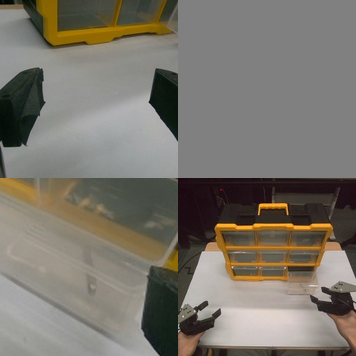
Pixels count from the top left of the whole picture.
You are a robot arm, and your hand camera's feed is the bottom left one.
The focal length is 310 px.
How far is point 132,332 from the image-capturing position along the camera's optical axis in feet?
0.769

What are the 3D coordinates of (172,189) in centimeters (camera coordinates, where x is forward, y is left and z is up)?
(19.1, -4.8, 4.5)

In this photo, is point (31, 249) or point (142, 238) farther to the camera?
point (142, 238)

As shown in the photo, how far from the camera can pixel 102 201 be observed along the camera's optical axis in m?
0.226

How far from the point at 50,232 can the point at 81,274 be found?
35 mm

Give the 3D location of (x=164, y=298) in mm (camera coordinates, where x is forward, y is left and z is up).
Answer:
(98, -22, -10)

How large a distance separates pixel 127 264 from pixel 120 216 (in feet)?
0.310

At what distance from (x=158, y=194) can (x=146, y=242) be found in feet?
0.152

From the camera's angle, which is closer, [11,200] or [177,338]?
[177,338]

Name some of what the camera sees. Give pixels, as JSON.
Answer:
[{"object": "drawer", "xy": [85, 232]}]

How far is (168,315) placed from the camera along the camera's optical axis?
0.314ft

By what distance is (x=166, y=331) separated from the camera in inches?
3.85

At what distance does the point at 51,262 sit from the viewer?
0.602 feet

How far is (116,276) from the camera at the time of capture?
0.146 meters

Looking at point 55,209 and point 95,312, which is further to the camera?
point 55,209

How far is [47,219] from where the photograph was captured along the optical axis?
0.150 m

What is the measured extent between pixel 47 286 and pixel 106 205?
73 millimetres

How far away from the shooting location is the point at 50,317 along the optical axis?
0.764 feet
